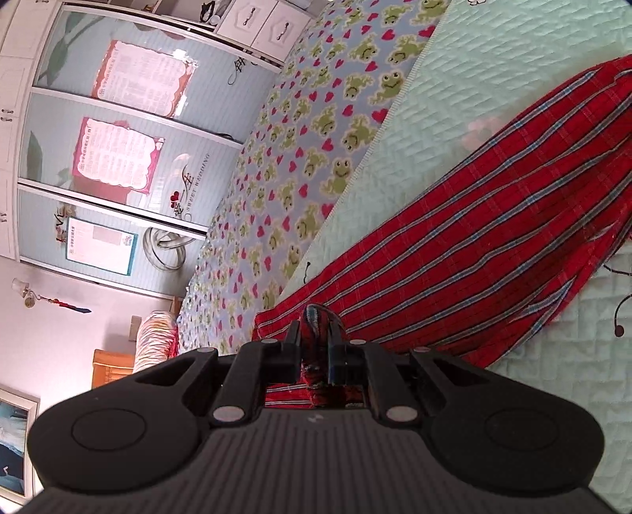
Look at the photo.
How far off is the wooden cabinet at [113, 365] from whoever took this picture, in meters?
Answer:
1.406 m
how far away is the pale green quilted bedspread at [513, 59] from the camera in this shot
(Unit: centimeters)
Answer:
19.4 cm
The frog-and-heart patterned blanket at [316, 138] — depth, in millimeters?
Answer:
518 mm
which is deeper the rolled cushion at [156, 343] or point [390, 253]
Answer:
the rolled cushion at [156, 343]
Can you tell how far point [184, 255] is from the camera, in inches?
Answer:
79.6 in
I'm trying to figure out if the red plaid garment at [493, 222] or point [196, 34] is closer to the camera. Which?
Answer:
the red plaid garment at [493, 222]
